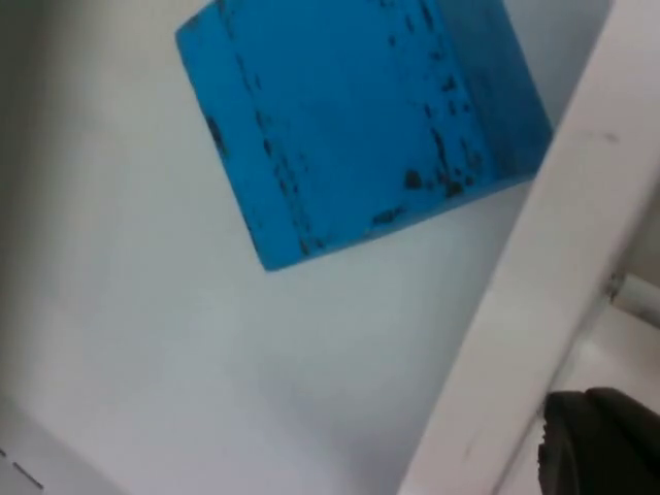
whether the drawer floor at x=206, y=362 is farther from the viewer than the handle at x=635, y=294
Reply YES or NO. YES.
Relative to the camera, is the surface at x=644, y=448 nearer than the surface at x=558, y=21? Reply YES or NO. YES.
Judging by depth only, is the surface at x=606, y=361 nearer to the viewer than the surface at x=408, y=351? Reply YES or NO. YES.
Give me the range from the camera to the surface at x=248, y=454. Roughly 21.5 centimetres.
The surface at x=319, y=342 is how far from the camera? Its depth is about 19.7 centimetres.
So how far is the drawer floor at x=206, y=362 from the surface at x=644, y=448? ~15.1 centimetres
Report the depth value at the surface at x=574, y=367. The depth is 14.7 centimetres.
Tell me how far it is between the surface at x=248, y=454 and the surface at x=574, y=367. It's about 11.6 centimetres.
